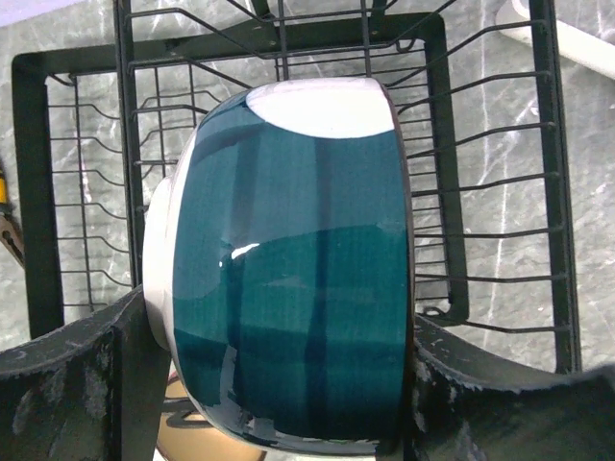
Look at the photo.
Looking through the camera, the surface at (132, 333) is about 10 centimetres away.
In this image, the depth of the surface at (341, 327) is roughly 8 centimetres.
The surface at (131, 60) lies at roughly 21 centimetres from the camera.
